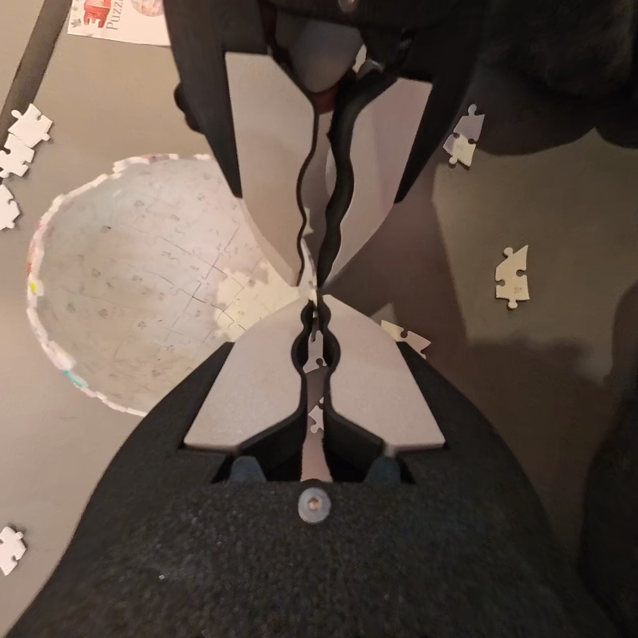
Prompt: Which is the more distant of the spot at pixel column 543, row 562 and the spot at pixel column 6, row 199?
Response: The spot at pixel column 6, row 199.

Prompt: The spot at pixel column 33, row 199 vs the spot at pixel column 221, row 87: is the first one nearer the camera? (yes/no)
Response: No.

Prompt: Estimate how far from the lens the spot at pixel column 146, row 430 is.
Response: 0.066 m.

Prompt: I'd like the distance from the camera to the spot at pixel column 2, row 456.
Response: 0.224 m.

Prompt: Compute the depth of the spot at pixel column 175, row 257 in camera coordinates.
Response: 0.177 m.

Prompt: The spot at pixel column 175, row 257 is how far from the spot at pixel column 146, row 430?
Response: 0.140 m.

